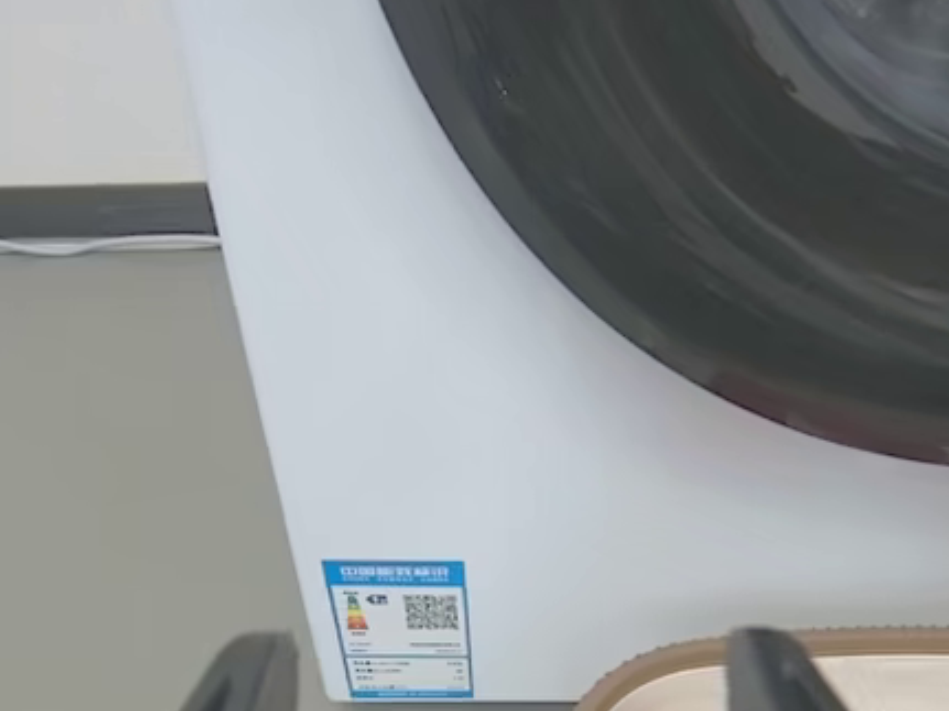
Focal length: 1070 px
Edge to edge, how wide is the blue-edged label near (x=401, y=608) (cm)?
about 6.3 cm
